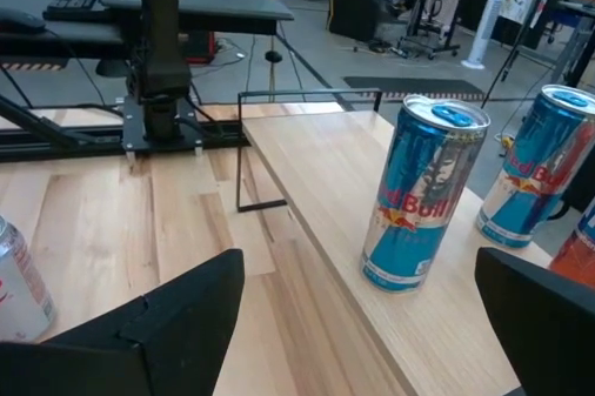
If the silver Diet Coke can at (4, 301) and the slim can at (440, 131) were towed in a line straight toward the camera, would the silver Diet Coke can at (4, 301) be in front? no
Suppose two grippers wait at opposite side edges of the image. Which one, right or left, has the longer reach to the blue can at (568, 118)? left
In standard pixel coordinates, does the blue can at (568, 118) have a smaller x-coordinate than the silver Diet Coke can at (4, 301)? no
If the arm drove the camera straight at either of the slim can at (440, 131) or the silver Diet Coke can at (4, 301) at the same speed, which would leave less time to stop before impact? the slim can
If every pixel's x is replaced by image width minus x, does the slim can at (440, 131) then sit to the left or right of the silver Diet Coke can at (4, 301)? left
